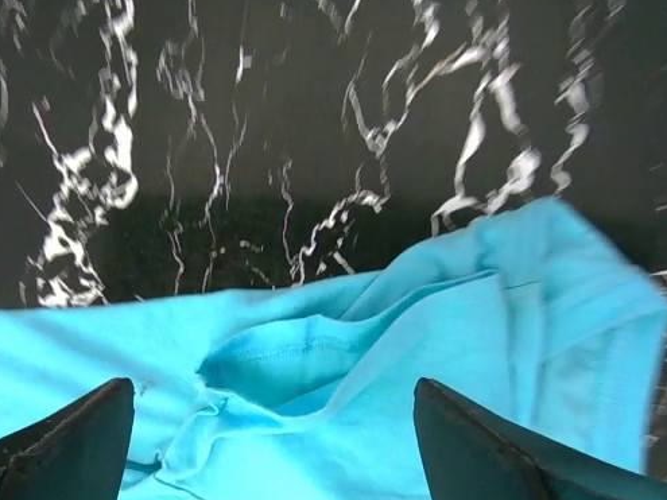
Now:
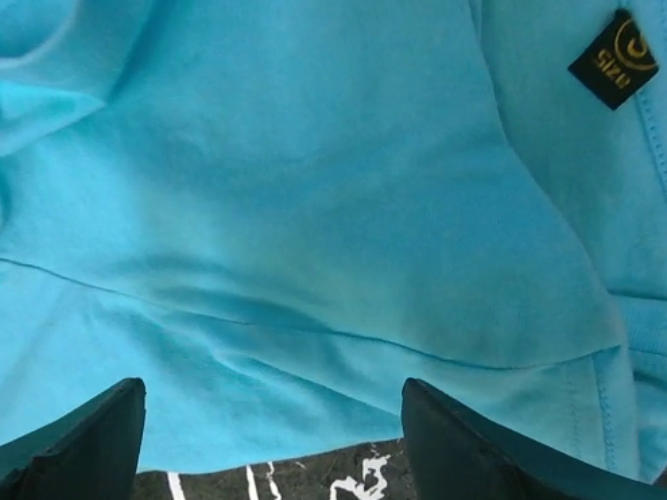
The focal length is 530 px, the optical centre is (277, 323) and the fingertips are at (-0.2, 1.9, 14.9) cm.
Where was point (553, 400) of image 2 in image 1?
out of view
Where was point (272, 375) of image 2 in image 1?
out of view
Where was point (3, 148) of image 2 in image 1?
[227, 434]
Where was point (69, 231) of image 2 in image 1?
[241, 488]
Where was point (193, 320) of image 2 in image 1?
out of view
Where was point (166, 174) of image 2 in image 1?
[320, 478]
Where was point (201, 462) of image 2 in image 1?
out of view
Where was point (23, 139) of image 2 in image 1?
[241, 433]
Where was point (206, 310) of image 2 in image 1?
out of view
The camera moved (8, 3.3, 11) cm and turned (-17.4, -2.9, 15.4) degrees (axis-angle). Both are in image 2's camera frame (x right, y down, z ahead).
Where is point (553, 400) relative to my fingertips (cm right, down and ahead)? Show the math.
Match in image 1: out of view, so can't triangulate
Depth: about 16.8 cm
Right of the camera = (x - centre x) * depth / focal length = (553 - 277) * 16.8 / 530 = 8.7 cm
Down from the camera = (y - centre y) * depth / focal length = (400 - 323) * 16.8 / 530 = 2.4 cm
Offset = (right, down, depth) - fingertips = (8.7, 2.4, 16.8) - (-0.2, 1.9, 14.9) = (8.9, 0.5, 1.9) cm
If I closed now, would that point be between the fingertips? no
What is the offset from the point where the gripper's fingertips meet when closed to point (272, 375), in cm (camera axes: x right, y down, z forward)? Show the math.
Match in image 1: out of view, so can't triangulate
Depth: about 18.5 cm
Right of the camera = (x - centre x) * depth / focal length = (272 - 277) * 18.5 / 530 = -0.2 cm
Down from the camera = (y - centre y) * depth / focal length = (375 - 323) * 18.5 / 530 = 1.8 cm
Offset = (right, down, depth) - fingertips = (-0.2, 1.8, 18.5) - (-0.2, 1.9, 14.9) = (0.0, -0.1, 3.6) cm
If I closed now, would that point be between the fingertips? no
